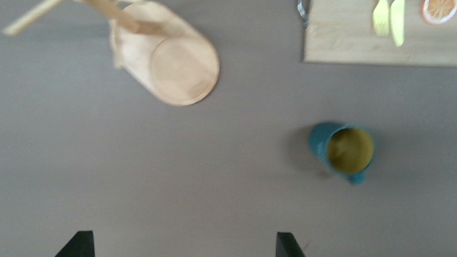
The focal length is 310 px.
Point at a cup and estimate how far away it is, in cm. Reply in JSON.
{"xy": [344, 147], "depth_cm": 56.7}
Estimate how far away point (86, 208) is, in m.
0.622
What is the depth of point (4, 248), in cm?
64.1
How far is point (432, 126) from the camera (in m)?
0.571
